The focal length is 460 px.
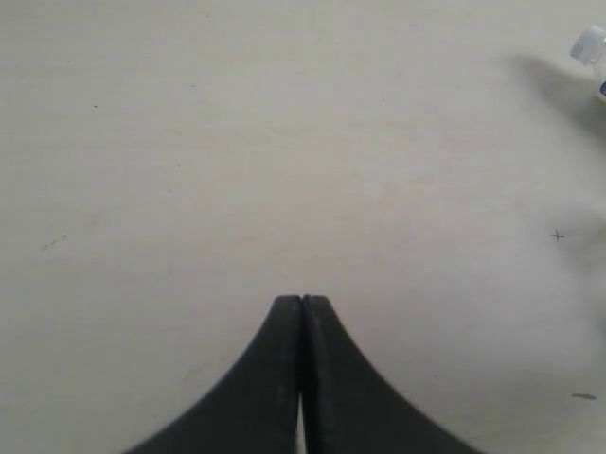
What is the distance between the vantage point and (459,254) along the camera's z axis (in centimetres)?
30.1

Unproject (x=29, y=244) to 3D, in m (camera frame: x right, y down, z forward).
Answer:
(-0.153, 0.022, 0.266)

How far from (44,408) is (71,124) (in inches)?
7.25

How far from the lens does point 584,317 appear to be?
288 millimetres

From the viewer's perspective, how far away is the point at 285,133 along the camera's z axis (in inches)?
13.48

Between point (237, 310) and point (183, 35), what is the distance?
0.247 meters

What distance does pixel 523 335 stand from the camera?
0.903 ft

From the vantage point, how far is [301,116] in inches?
13.97

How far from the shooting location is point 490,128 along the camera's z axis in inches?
14.78

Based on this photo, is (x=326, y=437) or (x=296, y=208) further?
(x=296, y=208)

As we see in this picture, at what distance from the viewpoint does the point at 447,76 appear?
1.337 ft

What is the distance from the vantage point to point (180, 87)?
0.355 meters

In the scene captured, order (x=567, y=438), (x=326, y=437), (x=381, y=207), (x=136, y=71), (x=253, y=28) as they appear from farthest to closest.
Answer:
(x=253, y=28) > (x=136, y=71) > (x=381, y=207) > (x=567, y=438) > (x=326, y=437)

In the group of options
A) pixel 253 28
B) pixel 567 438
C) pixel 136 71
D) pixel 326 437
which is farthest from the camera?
pixel 253 28

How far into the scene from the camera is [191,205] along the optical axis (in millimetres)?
295

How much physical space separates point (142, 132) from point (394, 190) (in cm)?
17.9

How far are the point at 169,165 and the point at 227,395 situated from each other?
10.11 inches

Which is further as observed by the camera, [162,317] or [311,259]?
[311,259]

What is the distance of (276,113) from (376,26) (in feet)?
0.504

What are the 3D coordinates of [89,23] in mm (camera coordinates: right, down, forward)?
(-172, -149, 382)

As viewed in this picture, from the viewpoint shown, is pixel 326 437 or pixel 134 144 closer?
pixel 326 437

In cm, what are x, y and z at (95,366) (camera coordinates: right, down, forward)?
(-10.2, 8.0, 23.3)

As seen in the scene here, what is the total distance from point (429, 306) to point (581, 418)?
3.76 inches
